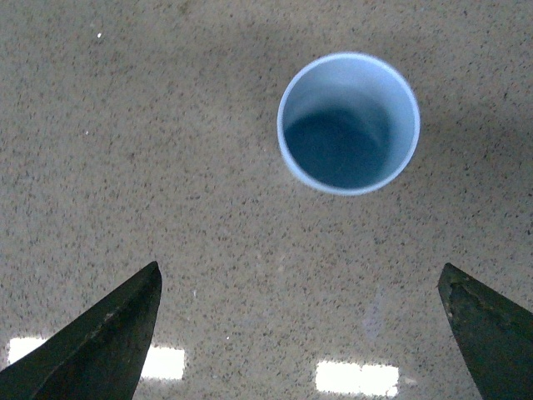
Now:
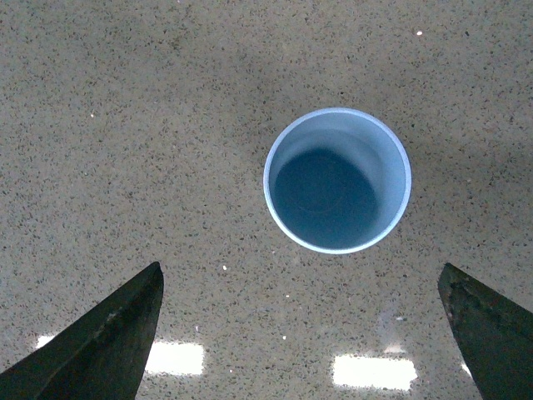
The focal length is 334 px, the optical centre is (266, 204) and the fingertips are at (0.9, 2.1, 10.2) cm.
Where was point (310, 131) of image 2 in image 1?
[317, 85]
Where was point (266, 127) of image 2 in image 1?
[272, 94]
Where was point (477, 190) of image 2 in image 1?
[473, 162]
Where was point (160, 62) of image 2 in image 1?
[168, 25]
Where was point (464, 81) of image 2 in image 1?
[462, 57]
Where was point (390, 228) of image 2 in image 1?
[391, 177]
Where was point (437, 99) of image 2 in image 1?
[436, 73]
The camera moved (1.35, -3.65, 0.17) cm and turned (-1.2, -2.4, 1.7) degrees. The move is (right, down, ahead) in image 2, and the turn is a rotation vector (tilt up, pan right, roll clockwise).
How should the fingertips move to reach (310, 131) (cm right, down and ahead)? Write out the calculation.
In image 1: (317, 85)
Lens distortion: small
With the camera's turn undone = (317, 85) rotated by (1.2, 2.4, -1.7) degrees = (328, 74)
Parallax in y = 74 - 131 = -57 px
Pixels from centre = 74 - 204 = -130 px
Depth = (focal length · move down - pixels from centre · move ahead) / parallax = (334 · (-3.65) - (-130) · 0.17) / (-57) = (-1219.1 - (-22.1)) / (-57) = -1197 / (-57) = 21.0 cm
Right of the camera = (x - centre x) · depth / focal length = (310 - 266) · 21.0 / 334 = 2.8 cm
Down from the camera = (y - centre y) · depth / focal length = (131 - 204) · 21.0 / 334 = -4.6 cm
From the fingertips = (right, down, depth) - fingertips = (2.8, -4.6, 21.0) - (0.9, 2.1, 10.2) = (1.9, -6.7, 10.8) cm
Between the fingers? no
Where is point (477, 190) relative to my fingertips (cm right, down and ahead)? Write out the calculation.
In image 1: (473, 162)
Lens distortion: small
With the camera's turn undone = (473, 162) rotated by (1.2, 2.4, -1.7) degrees = (492, 147)
Parallax in y = 147 - 190 = -43 px
Pixels from centre = 147 - 204 = -57 px
Depth = (focal length · move down - pixels from centre · move ahead) / parallax = (334 · (-3.65) - (-57) · 0.17) / (-43) = (-1219.1 - (-9.69)) / (-43) = -1209.41 / (-43) = 28.1 cm
Right of the camera ≈ 18.0 cm
Down from the camera ≈ -1.2 cm
From the fingertips = (right, down, depth) - fingertips = (18.0, -1.2, 28.1) - (0.9, 2.1, 10.2) = (17.1, -3.3, 17.9) cm
Between the fingers? no
